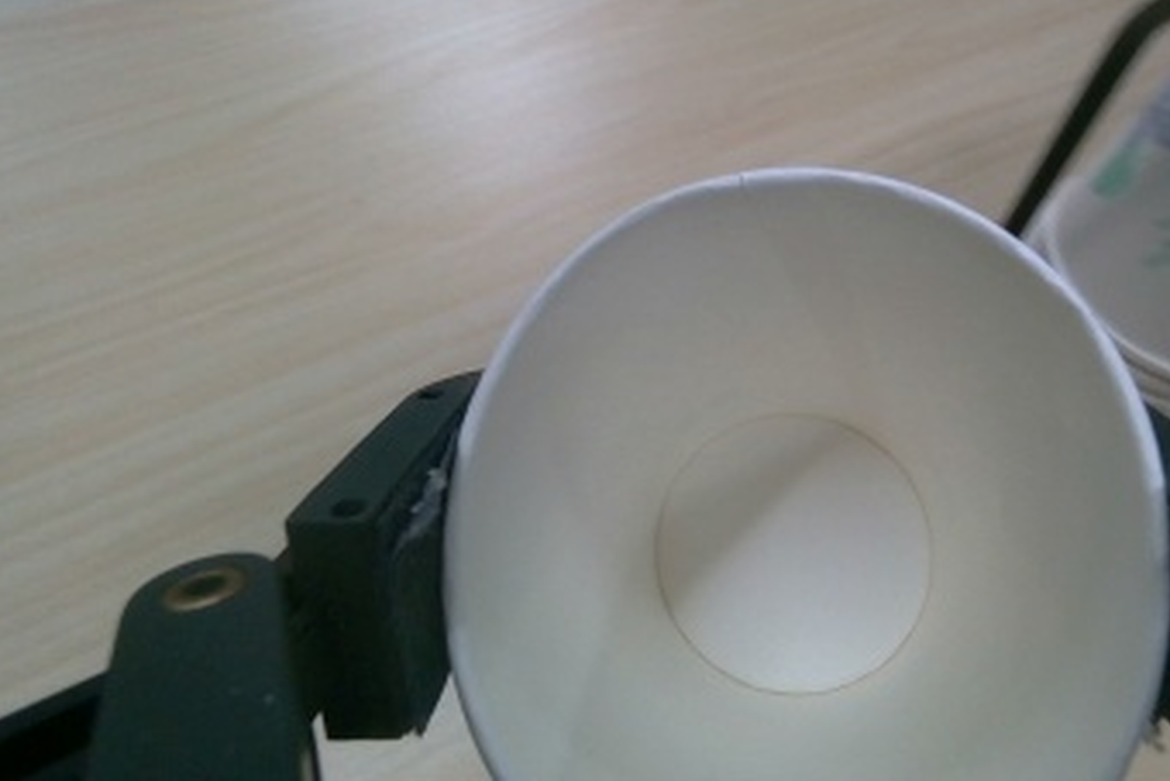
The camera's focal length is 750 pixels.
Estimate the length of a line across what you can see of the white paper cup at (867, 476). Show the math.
Real span ~ 6.9 cm
Endpoints: (455, 476), (1161, 476)
Apparent span = 1161 - 455 = 706 px
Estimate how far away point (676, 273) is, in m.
0.087
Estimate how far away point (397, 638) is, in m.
0.067
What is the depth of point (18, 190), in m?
0.233
